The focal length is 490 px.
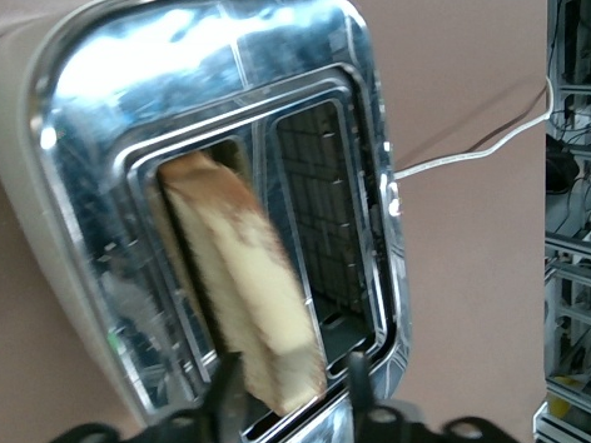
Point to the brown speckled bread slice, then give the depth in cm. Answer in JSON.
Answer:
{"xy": [244, 273], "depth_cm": 16.1}

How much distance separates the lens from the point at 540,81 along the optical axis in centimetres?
65.6

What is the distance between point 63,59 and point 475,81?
521 millimetres

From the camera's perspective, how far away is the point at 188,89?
16.5 cm

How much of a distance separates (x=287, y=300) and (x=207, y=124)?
6.8cm

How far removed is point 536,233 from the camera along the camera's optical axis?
75.1 cm

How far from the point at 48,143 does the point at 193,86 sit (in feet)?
0.159

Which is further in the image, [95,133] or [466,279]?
[466,279]

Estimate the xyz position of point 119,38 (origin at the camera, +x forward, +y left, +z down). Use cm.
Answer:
(15.0, 5.4, -5.7)

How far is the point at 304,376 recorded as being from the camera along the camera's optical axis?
18.0 cm

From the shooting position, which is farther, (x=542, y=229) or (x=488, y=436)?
(x=542, y=229)

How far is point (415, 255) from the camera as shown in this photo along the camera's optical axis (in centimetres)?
57.1

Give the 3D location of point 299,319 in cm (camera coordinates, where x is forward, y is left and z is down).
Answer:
(17.0, -0.2, 3.4)

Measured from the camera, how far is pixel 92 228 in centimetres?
16.1

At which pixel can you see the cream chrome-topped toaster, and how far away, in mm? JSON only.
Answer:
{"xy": [223, 110], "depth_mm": 175}

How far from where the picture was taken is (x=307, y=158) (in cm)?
23.2

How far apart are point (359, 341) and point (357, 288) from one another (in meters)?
0.031

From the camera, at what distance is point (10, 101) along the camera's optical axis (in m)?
0.156

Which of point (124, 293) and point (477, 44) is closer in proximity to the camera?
point (124, 293)
